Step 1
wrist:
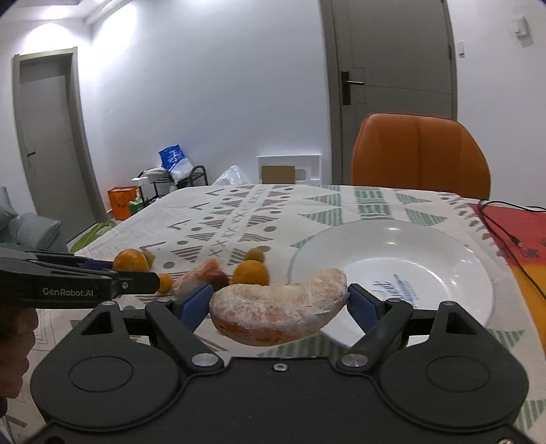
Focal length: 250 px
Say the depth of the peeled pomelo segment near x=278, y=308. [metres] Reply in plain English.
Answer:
The distance from the camera to the peeled pomelo segment near x=278, y=308 is 0.121 meters.
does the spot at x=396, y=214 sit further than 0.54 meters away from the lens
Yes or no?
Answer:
No.
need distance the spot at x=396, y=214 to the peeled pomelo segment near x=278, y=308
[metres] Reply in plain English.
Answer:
Straight-line distance, the spot at x=396, y=214 to the peeled pomelo segment near x=278, y=308: 0.343 meters.
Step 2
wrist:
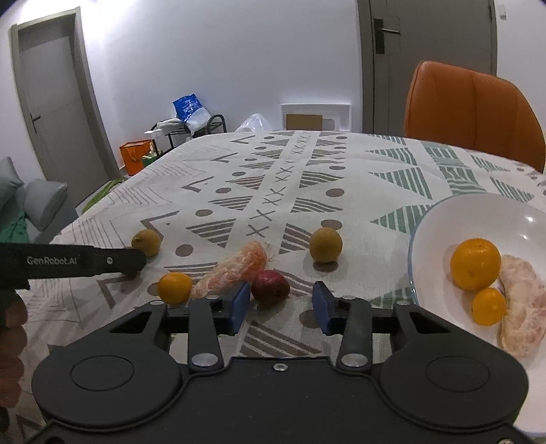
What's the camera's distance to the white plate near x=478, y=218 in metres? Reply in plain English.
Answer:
The range from the camera to the white plate near x=478, y=218 is 0.167 meters.
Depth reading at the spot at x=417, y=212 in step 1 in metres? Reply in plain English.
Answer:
The distance from the camera to the spot at x=417, y=212 in step 1 is 0.396 meters.
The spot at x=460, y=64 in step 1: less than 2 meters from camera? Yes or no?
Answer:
Yes.
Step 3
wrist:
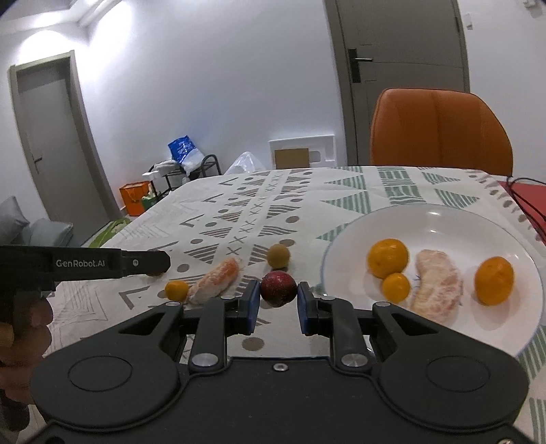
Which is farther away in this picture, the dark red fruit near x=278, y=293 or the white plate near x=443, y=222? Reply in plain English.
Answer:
Comparing how far the dark red fruit near x=278, y=293 and the white plate near x=443, y=222 are from the camera, the farther is the white plate.
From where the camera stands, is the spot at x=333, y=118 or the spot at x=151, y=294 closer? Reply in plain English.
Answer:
Comparing the spot at x=333, y=118 with the spot at x=151, y=294, the nearer to the camera is the spot at x=151, y=294.
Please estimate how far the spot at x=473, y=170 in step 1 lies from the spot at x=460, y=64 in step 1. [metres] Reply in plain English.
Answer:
The spot at x=473, y=170 in step 1 and the spot at x=460, y=64 in step 1 sit about 1.117 meters from each other.
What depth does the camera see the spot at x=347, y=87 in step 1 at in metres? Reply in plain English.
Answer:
As far as I can tell, the spot at x=347, y=87 in step 1 is 1.457 meters from the camera.
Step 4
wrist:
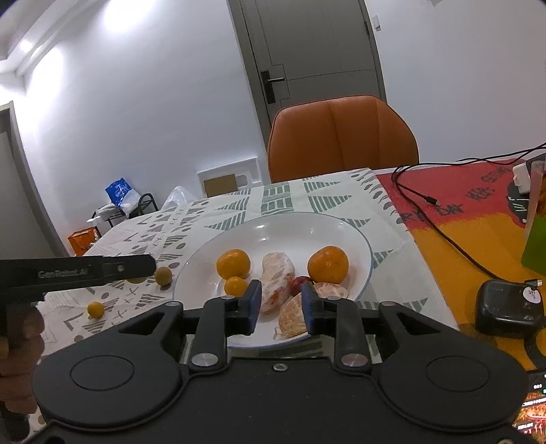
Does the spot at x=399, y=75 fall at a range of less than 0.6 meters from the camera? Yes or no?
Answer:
No.
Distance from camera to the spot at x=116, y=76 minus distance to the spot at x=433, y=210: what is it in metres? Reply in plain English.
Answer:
Depth-wise, the spot at x=116, y=76 exceeds the spot at x=433, y=210 by 1.086 meters.
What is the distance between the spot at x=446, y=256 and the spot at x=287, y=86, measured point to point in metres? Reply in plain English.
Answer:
The direct distance between the spot at x=446, y=256 and the spot at x=287, y=86 works out to 1.591 meters.
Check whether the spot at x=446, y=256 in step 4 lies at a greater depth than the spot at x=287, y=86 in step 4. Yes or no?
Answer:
No.
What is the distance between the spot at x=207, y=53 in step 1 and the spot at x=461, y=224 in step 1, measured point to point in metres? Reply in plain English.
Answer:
The actual distance between the spot at x=207, y=53 in step 1 and the spot at x=461, y=224 in step 1 is close to 1.966 meters.
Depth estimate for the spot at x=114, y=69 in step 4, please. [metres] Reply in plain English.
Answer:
The camera is separated from the spot at x=114, y=69 in step 4 by 1.399 meters.
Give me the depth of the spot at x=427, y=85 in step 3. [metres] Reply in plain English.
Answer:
The spot at x=427, y=85 in step 3 sits 1.236 meters from the camera.
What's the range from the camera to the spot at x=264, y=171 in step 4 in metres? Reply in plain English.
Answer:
The image puts the spot at x=264, y=171 in step 4 at a depth of 1.800 meters.
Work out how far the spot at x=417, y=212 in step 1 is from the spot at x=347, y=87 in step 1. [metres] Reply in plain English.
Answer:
The direct distance between the spot at x=417, y=212 in step 1 and the spot at x=347, y=87 in step 1 works out to 1.391 meters.
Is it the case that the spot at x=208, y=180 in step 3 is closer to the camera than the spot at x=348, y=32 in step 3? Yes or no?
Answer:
Yes.
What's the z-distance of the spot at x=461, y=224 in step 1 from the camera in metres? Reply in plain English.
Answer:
Seen from the camera, the spot at x=461, y=224 in step 1 lies at a depth of 0.337 meters.
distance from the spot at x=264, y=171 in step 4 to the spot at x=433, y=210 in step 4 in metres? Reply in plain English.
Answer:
A straight line from the spot at x=264, y=171 in step 4 to the spot at x=433, y=210 in step 4 would be 1.543 meters long.
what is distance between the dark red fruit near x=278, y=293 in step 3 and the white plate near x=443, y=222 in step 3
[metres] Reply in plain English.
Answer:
Between the dark red fruit near x=278, y=293 in step 3 and the white plate near x=443, y=222 in step 3, the distance is 0.217 meters.
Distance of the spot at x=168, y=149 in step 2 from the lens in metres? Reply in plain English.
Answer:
The distance between the lens and the spot at x=168, y=149 in step 2 is 2.077 meters.
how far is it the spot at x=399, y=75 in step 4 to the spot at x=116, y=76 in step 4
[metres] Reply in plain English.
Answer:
The direct distance between the spot at x=399, y=75 in step 4 and the spot at x=116, y=76 in step 4 works out to 2.019 meters.
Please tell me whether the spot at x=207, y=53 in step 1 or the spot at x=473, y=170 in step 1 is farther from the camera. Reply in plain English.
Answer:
Of the spot at x=207, y=53 in step 1 and the spot at x=473, y=170 in step 1, the one with the larger depth is the spot at x=207, y=53 in step 1.
